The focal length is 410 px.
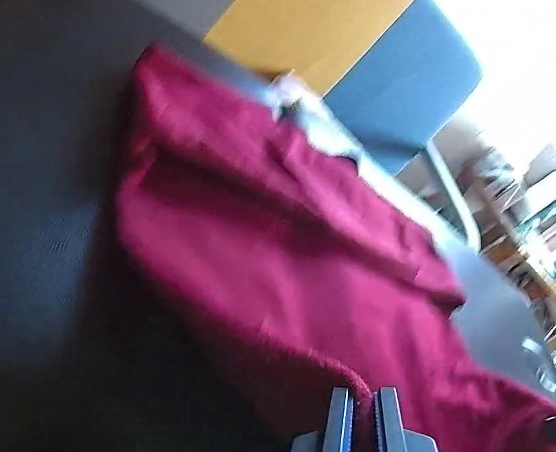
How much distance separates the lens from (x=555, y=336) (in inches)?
70.80

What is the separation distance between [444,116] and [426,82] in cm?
13.6

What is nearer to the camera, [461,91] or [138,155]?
[138,155]

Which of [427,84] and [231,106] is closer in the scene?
[231,106]

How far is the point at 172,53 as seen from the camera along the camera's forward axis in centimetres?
49.0

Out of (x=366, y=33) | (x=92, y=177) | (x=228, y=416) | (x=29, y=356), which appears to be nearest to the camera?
(x=29, y=356)

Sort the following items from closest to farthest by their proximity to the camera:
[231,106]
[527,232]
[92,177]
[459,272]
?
[92,177], [231,106], [459,272], [527,232]

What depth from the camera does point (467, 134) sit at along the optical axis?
5.152 ft

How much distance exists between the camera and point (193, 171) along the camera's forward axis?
33.8cm

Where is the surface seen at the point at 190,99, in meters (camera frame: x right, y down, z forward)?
(-0.091, -0.127, 0.394)

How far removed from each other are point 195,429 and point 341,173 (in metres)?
0.343

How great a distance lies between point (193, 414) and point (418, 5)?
1186 mm

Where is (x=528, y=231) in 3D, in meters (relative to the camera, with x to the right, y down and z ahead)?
(1.063, -0.005, 1.528)

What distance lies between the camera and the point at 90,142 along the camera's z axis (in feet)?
1.005

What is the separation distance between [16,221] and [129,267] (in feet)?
0.278

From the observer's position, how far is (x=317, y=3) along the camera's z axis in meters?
1.007

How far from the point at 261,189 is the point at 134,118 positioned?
0.432 ft

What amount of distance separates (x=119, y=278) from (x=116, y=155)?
0.117m

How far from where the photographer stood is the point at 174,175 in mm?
327

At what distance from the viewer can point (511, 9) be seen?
1.234 metres

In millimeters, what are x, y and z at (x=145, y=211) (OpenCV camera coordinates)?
(-96, -13, 286)

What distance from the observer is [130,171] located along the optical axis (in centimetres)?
30.3

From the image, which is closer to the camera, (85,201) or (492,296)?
(85,201)
